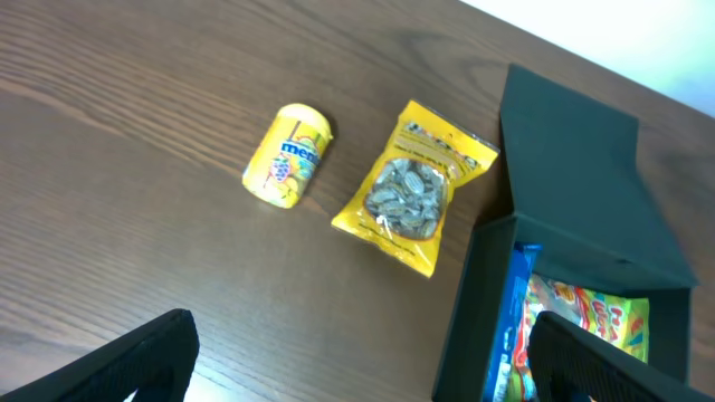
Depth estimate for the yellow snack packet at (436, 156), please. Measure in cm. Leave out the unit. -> 37.7
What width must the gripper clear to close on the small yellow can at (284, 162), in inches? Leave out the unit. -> 2.1
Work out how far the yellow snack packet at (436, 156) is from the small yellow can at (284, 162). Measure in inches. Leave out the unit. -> 6.1
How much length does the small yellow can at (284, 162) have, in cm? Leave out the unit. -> 9.6
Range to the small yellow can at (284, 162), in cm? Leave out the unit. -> 32.6
